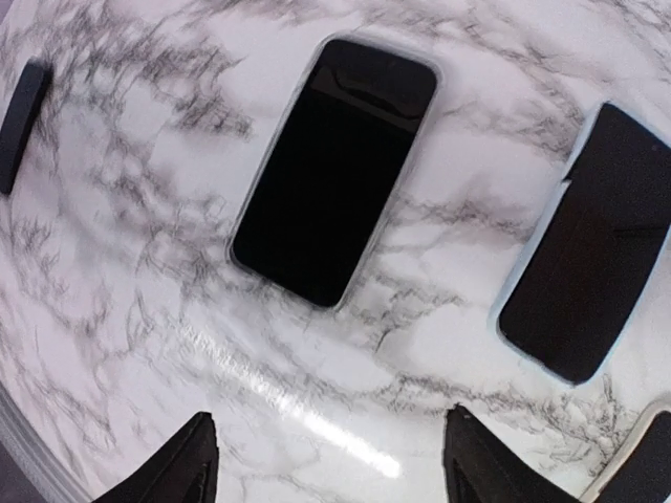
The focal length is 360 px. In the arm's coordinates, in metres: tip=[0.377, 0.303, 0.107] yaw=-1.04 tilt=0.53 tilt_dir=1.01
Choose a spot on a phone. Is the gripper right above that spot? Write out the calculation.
Phone: at (339, 154)
Going straight down, the gripper lands at: (377, 347)
Error right in the picture ≈ -0.019 m
Error up in the picture ≈ 0.105 m
Picture right, in the arm's axes = (cos(yaw), sin(yaw)) = (cos(-1.04), sin(-1.04)) = (0.506, -0.862)
Picture up, in the arm's axes = (-sin(yaw), cos(yaw)) = (0.862, 0.506)
Move = error right · picture right + error up · picture up = -0.019 · (0.506, -0.862) + 0.105 · (0.862, 0.506) = (0.081, 0.070) m
New position = tip + move = (0.377, 0.303) + (0.081, 0.070) = (0.458, 0.373) m
Distance to move = √(0.081² + 0.070²) = 0.107 m
Lined up (within 0.02 m)? 0.107 ≥ 0.02, so no
